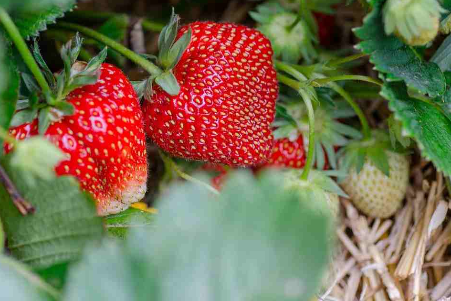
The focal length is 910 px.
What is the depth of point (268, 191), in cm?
18.6
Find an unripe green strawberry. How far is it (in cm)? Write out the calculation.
Pixel: (376, 179)
Edges: (372, 140), (379, 217)
Apparent span = sqrt((379 - 372)^2 + (217 - 140)^2) = 77 px
Real span ≈ 2.4 cm
Distance = focal length * real span / apparent span = 910 * 2.4 / 77 = 28.4 cm
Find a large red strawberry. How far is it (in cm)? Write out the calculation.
Pixel: (99, 140)
Edges: (79, 61), (119, 211)
Apparent span = sqrt((119 - 79)^2 + (211 - 61)^2) = 155 px
Real span ≈ 4.0 cm
Distance = focal length * real span / apparent span = 910 * 4.0 / 155 = 23.5 cm
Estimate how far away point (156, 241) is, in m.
0.187
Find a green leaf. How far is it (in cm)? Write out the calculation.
Pixel: (213, 249)
Edges: (70, 274), (328, 229)
Apparent span = sqrt((328 - 70)^2 + (274 - 229)^2) = 262 px
Real span ≈ 5.4 cm
Distance = focal length * real span / apparent span = 910 * 5.4 / 262 = 18.8 cm
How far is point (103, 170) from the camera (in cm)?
24.1
